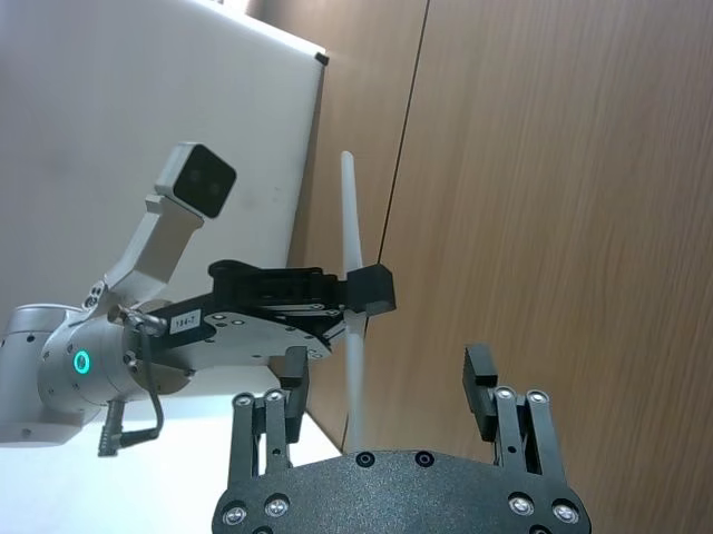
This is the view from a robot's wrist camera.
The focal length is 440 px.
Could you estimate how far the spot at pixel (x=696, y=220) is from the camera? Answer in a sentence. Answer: Seen from the camera, the spot at pixel (x=696, y=220) lies at a depth of 285 mm.
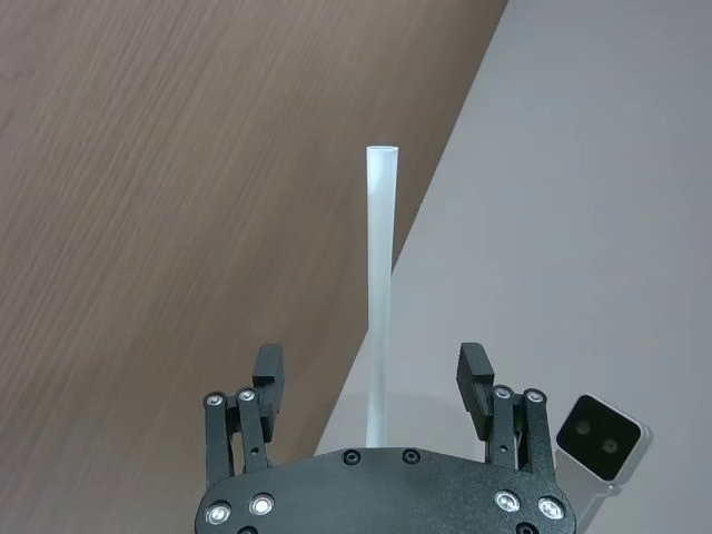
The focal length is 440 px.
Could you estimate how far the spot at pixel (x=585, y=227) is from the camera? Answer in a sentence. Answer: Seen from the camera, the spot at pixel (x=585, y=227) lies at a depth of 709 mm.
